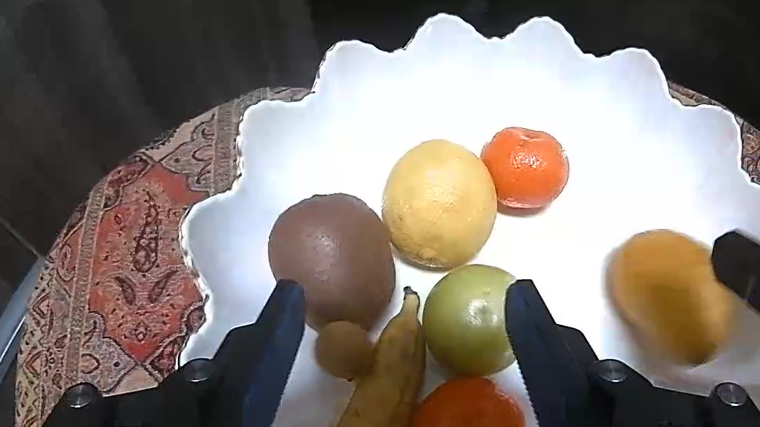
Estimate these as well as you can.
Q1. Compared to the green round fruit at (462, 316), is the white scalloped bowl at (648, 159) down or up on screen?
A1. Up

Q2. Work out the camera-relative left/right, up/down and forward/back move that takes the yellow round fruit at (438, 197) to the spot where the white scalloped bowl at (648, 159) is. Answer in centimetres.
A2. 12.8cm right, 1.9cm up, 4.1cm forward

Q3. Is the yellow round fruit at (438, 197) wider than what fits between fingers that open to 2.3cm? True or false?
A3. True

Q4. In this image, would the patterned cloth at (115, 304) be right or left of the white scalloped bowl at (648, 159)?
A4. Left

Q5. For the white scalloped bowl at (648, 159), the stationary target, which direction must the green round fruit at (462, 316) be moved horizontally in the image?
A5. Right

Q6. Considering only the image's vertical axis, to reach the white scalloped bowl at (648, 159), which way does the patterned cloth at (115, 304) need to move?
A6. Up

